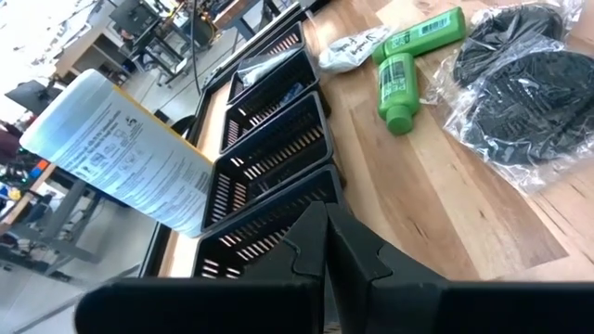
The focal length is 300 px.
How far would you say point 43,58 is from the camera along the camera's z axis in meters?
4.264

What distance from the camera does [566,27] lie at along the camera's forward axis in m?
0.234

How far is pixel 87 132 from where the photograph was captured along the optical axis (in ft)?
0.968

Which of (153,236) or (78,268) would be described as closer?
(153,236)

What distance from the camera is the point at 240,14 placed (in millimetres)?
1658

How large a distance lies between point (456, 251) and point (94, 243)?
157.56 inches

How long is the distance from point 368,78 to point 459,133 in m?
0.164

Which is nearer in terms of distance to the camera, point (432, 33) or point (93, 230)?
point (432, 33)

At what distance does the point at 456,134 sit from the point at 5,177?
3.533 meters

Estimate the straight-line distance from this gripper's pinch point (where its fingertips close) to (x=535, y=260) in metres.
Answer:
0.134

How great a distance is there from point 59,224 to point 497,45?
340.8 cm

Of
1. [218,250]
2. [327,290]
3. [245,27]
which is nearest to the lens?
[327,290]

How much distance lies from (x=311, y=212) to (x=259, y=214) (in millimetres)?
181

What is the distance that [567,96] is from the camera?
0.643 feet

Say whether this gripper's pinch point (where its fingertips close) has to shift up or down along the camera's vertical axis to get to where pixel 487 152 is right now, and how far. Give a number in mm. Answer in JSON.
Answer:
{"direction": "up", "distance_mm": 31}

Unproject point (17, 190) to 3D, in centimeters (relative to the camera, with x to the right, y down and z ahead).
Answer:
(-236.2, 17.8, 249.1)

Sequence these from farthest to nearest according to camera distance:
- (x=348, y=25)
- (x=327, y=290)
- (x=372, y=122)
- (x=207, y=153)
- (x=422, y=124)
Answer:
(x=207, y=153) > (x=348, y=25) > (x=372, y=122) > (x=422, y=124) > (x=327, y=290)

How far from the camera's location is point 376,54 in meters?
0.351

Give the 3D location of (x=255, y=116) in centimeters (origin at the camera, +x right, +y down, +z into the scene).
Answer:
(-6.8, -8.4, 47.5)

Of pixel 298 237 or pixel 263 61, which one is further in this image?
pixel 263 61

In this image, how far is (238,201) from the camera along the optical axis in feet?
1.184

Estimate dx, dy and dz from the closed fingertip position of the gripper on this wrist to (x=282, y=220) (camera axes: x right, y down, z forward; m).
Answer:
(-0.025, 0.027, 0.165)

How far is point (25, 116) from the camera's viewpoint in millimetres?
3563

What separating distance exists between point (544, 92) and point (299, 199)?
194 millimetres

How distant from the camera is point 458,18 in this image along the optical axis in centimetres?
30.0

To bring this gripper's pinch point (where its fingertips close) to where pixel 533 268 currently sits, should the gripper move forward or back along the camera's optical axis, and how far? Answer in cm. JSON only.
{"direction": "forward", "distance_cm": 5.1}

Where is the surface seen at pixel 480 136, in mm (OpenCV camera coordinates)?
(134, -24, 220)
